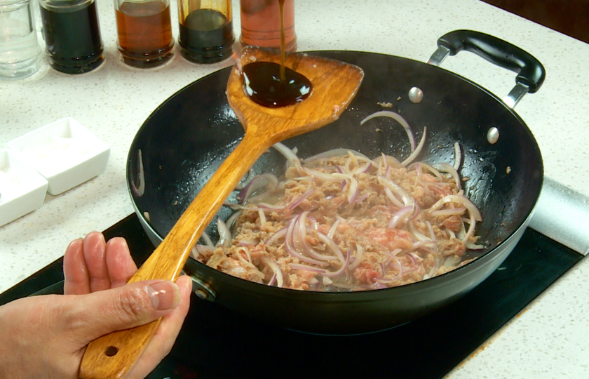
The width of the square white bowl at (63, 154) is 0.085 meters.
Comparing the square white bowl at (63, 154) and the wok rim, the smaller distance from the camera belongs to the wok rim.
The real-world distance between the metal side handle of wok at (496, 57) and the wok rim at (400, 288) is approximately 0.287 meters.
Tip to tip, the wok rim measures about 0.264 meters.
